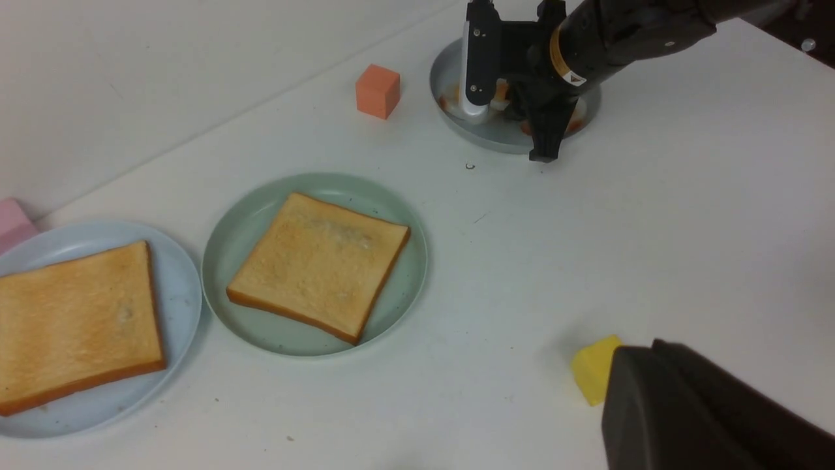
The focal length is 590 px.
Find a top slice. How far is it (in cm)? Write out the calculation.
Location: (314, 271)
Edges: (257, 242), (382, 286)
Size in the image = √((382 − 257)² + (286 − 242)²) = 133 px
True size ≈ 11.4 cm
Distance from the camera = focal length × true size / size in the image = 590 × 11.4 / 133 = 50.6 cm
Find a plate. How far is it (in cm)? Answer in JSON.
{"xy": [94, 407], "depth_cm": 43.3}
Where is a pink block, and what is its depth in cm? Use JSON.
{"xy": [18, 230], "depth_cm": 49.0}
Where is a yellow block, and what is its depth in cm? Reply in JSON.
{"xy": [592, 360], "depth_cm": 44.1}
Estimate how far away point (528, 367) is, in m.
0.471
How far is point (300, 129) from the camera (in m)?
0.614
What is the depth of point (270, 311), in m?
0.482
